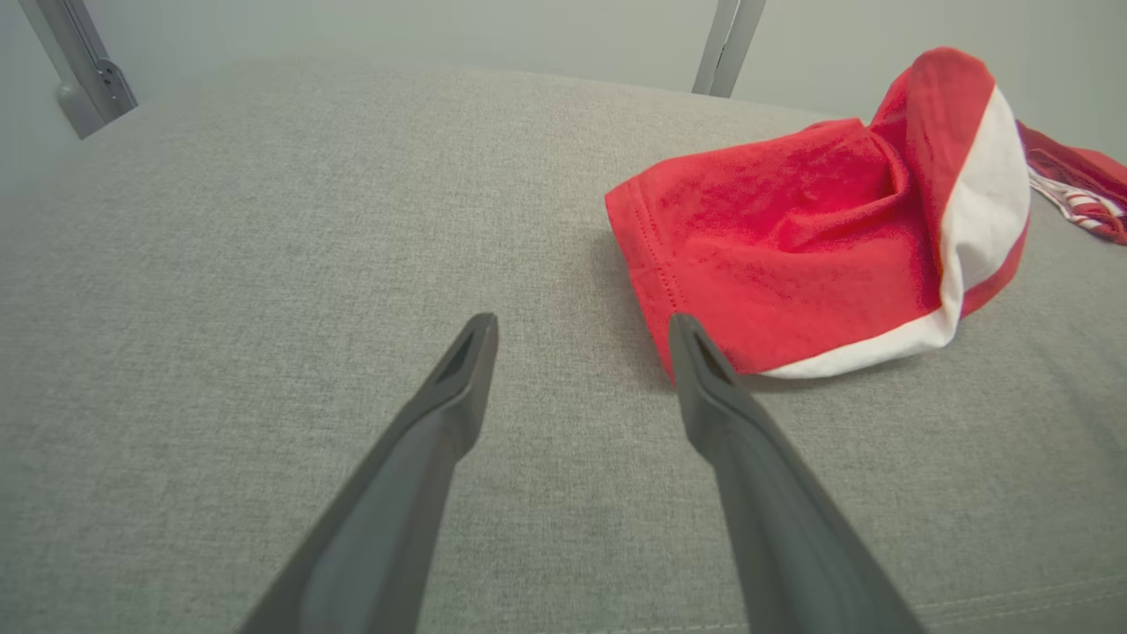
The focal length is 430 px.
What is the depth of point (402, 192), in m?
0.236
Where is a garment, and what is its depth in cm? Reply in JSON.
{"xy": [828, 236], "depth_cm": 20.9}
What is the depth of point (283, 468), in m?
0.142
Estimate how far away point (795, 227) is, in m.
0.212
